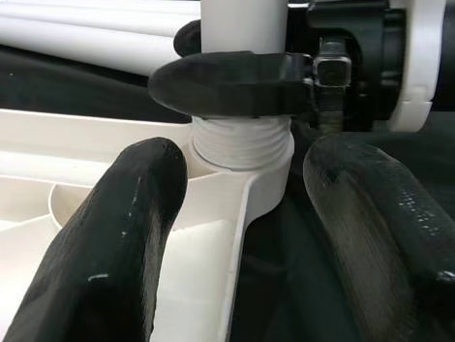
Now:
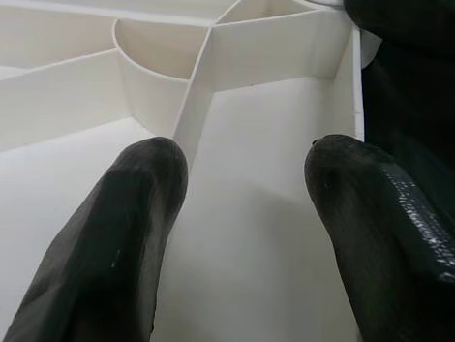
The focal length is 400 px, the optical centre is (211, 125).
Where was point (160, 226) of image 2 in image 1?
on the gripper
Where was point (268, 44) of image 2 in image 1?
hidden
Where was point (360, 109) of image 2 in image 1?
[231, 250]
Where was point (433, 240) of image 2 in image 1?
on the gripper
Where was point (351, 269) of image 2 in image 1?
on the gripper
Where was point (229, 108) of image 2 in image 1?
hidden
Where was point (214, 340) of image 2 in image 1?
out of view
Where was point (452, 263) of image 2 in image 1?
on the gripper
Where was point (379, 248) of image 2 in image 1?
on the gripper
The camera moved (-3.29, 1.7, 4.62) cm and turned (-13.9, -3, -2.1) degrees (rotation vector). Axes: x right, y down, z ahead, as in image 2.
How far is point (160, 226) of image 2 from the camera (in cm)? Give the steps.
Match in image 1: it moves with the camera, so can't triangulate
Estimated depth: about 7.5 cm
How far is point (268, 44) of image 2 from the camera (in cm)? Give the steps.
Match in image 1: hidden, so can't triangulate
Estimated depth: about 17.0 cm
